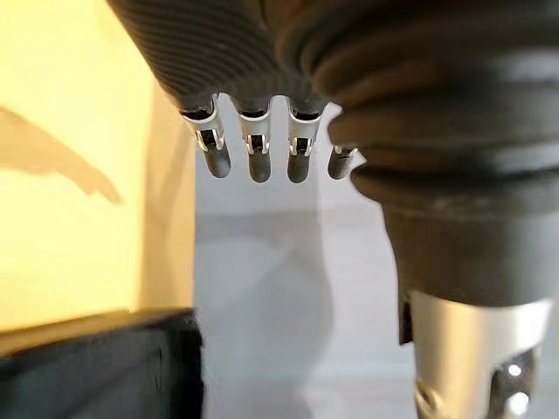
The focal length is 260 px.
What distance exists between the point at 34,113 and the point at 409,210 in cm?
24.0

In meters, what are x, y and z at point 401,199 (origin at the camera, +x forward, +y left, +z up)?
(0.064, -0.027, 0.005)

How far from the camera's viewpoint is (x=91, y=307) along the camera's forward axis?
0.211 meters

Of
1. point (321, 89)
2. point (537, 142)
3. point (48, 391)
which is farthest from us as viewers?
point (48, 391)

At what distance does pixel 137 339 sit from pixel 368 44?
0.742 feet

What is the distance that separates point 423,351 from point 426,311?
0.014 m

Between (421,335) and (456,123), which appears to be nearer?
(456,123)

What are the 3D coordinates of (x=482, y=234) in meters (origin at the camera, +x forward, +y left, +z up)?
(0.057, -0.042, -0.003)

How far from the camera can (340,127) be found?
7.1 centimetres

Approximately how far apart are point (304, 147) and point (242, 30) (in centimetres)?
9.4

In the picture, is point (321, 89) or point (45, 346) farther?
point (45, 346)

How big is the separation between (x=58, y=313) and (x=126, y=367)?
0.200 feet

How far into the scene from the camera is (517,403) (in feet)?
0.219

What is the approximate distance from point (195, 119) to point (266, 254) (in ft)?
2.034

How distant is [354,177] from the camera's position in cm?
7.7

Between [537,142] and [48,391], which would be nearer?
[537,142]

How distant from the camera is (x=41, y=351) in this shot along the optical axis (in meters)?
0.135

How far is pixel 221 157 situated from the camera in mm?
165

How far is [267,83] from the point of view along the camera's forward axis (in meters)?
0.087

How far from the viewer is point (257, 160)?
168mm

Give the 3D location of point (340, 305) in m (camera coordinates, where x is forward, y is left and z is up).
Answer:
(0.716, -0.138, -0.233)

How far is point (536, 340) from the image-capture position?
6.4 centimetres

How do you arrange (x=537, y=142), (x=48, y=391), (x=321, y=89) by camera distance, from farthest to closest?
(x=48, y=391) > (x=321, y=89) > (x=537, y=142)
